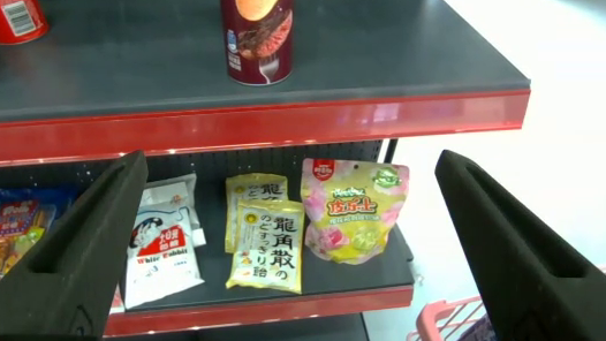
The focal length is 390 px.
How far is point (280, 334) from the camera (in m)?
1.020
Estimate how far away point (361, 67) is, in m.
0.401
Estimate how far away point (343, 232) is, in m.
0.672
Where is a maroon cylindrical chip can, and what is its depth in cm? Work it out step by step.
Location: (258, 21)
Edge pixels: (224, 27), (292, 27)
Size in the image = 292 - 224 = 68 px
Physical size ≈ 6.1 cm
Distance from the camera = focal length * physical size / size in the image = 390 * 6.1 / 68 = 35.0 cm
